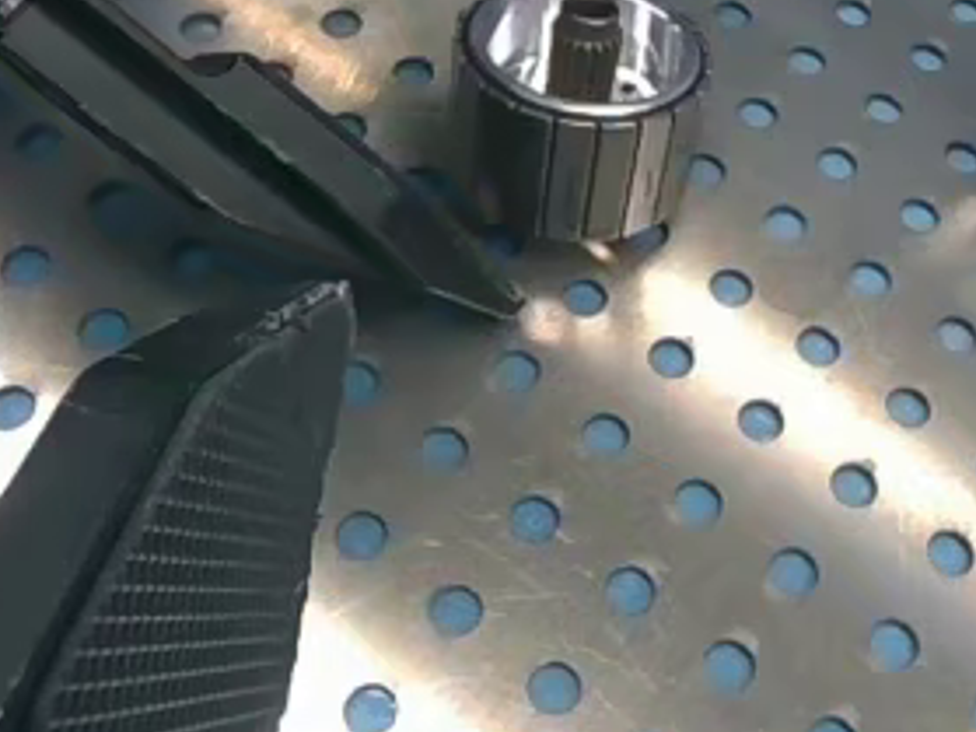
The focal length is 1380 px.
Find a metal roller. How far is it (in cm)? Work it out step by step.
Position in the image: (578, 78)
Edges: (456, 110), (697, 110)
Size in pixels = 697 - 456 = 241 px
Physical size ≈ 3.4 cm
Depth = focal length · physical size / size in pixels = 1380 · 3.4 / 241 = 19.5 cm
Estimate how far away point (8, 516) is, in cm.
6.7
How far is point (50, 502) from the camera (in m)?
0.07
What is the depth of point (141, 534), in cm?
6.7
